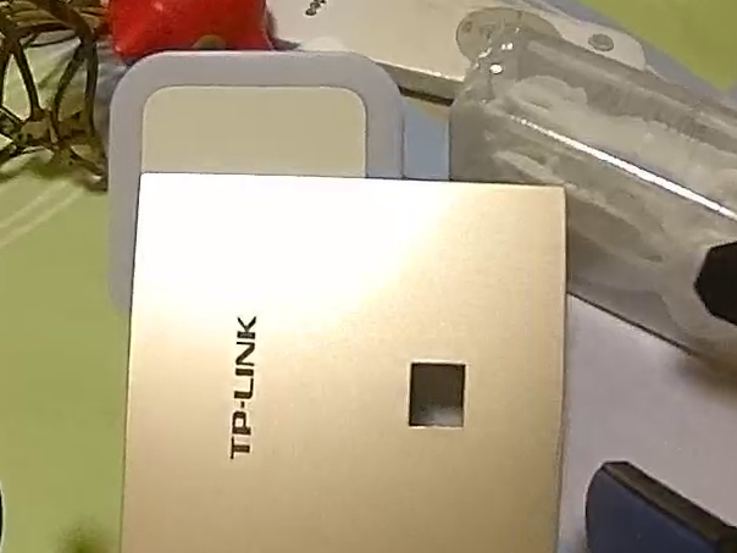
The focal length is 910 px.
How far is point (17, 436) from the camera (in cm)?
20.8
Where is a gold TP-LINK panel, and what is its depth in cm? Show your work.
Location: (344, 386)
Endpoints: (127, 365), (564, 381)
Size in pixels = √((564 − 127)² + (381 − 365)²) = 437 px
Physical size ≈ 8.8 cm
Depth = focal length × physical size / size in pixels = 910 × 8.8 / 437 = 18.3 cm
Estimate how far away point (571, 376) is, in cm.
20.9
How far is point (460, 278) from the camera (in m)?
0.181
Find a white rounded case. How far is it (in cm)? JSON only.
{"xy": [251, 132], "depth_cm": 19.6}
